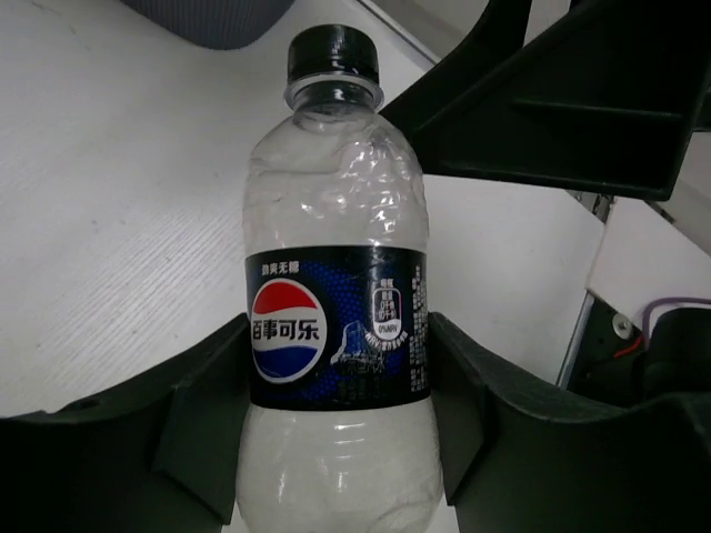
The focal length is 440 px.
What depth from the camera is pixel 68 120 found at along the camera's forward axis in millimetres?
338

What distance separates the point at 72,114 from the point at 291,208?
1.085 feet

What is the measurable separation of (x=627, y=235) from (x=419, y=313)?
1.782 ft

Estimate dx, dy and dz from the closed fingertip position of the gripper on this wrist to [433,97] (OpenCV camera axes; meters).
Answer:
(0.043, -0.104, 0.066)

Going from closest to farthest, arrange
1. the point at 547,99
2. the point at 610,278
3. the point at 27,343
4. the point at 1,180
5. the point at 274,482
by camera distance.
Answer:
the point at 274,482 < the point at 547,99 < the point at 27,343 < the point at 1,180 < the point at 610,278

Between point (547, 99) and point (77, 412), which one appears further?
point (547, 99)

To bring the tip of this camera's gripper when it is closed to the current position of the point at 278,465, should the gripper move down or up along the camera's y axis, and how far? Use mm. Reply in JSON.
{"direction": "down", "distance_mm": 30}

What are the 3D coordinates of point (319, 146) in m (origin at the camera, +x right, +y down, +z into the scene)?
(-0.010, -0.034, 0.116)

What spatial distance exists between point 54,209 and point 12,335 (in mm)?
94

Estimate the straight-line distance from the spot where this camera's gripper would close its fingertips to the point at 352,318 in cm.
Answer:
4.4

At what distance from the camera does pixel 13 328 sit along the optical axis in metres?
0.279

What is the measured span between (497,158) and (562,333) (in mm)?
379

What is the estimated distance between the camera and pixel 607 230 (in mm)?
540

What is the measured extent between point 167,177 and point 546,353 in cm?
39.2

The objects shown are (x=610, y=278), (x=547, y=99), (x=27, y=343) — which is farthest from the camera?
(x=610, y=278)

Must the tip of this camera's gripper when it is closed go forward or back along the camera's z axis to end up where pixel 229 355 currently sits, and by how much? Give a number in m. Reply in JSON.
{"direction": "back", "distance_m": 0.041}

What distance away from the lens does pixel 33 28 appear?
35.4cm

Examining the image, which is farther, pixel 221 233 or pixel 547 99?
pixel 221 233

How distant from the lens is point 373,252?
0.108 metres

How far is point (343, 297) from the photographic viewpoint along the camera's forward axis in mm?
105

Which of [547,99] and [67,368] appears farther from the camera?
[67,368]

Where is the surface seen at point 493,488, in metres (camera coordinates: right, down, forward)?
(0.023, 0.037, 0.074)

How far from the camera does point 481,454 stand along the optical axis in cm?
7.8

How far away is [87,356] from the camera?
0.288 metres

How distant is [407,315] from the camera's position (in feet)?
0.370

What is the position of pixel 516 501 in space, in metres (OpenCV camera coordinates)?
(0.024, 0.036, 0.067)

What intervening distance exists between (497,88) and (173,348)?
274mm
